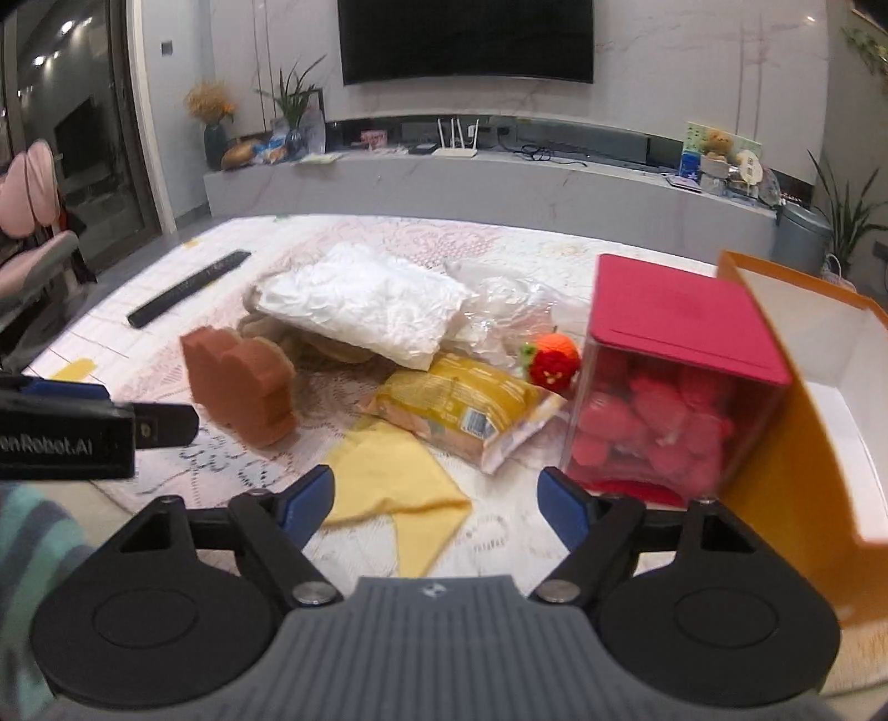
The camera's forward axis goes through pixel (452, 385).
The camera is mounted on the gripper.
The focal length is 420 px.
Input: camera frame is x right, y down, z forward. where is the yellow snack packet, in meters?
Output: (0.018, 0.022, 0.256)
